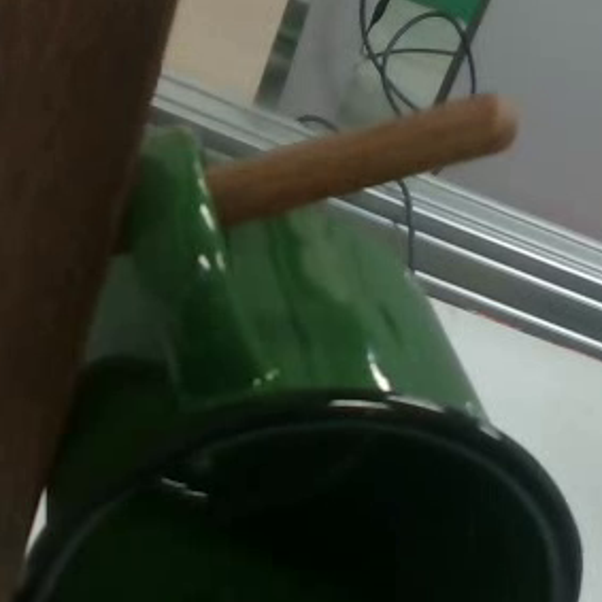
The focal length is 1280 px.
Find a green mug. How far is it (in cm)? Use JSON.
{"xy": [362, 579], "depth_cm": 25.7}
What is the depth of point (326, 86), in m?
1.04
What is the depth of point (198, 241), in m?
0.19
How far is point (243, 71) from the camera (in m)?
0.93
